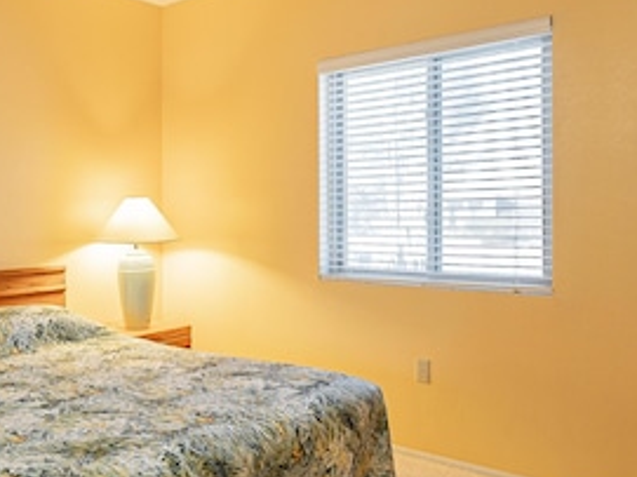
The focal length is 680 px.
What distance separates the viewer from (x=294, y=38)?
389 centimetres

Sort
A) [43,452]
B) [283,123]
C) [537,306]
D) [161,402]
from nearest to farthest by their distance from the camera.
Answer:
1. [43,452]
2. [161,402]
3. [537,306]
4. [283,123]

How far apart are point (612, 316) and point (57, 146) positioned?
297 cm

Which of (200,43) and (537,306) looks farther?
(200,43)

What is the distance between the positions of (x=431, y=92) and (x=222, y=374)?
1.79 m

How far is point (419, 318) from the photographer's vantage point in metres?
3.52

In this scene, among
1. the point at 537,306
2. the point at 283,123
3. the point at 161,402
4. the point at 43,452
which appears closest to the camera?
the point at 43,452

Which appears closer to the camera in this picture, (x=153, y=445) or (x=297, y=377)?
(x=153, y=445)

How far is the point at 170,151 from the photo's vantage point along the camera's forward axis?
446 cm

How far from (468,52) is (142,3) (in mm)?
2217

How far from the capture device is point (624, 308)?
300 cm

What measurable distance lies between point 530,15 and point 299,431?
2128 millimetres

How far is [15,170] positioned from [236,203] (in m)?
1.31

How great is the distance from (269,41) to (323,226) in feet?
3.79

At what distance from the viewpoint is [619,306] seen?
301 cm

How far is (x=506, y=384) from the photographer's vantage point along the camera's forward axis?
3282mm

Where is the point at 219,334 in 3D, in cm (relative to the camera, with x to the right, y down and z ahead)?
(-64, 60, 426)

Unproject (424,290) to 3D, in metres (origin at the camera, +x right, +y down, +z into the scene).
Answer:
(0.50, 0.25, 3.51)

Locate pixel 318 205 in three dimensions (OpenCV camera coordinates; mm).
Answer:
(-20, -190, 3846)

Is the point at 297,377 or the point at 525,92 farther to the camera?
the point at 525,92

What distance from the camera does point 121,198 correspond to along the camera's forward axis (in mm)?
4230

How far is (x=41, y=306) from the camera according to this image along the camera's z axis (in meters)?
3.38

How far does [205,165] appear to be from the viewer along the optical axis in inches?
169
